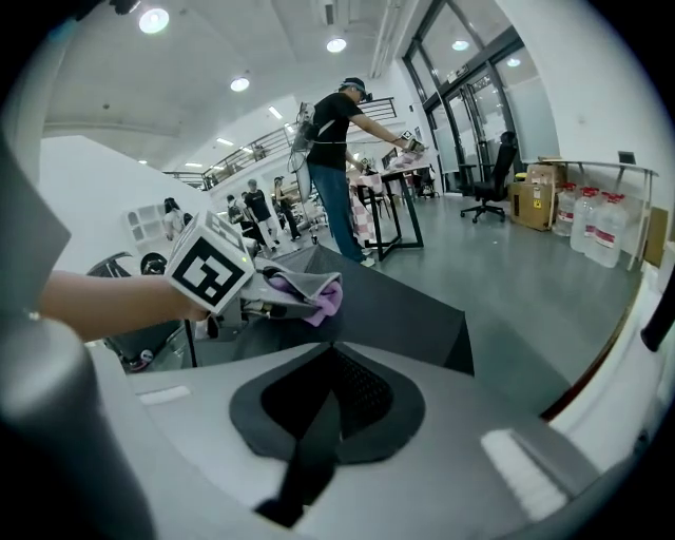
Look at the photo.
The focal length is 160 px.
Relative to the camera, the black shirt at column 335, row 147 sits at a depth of 1.11 m.
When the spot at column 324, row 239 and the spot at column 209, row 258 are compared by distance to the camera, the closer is the spot at column 209, row 258.
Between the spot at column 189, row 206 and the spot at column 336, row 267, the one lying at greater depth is the spot at column 189, row 206.
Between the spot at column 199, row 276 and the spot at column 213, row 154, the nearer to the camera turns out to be the spot at column 199, row 276.
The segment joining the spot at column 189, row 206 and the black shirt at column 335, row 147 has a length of 4.22 m.
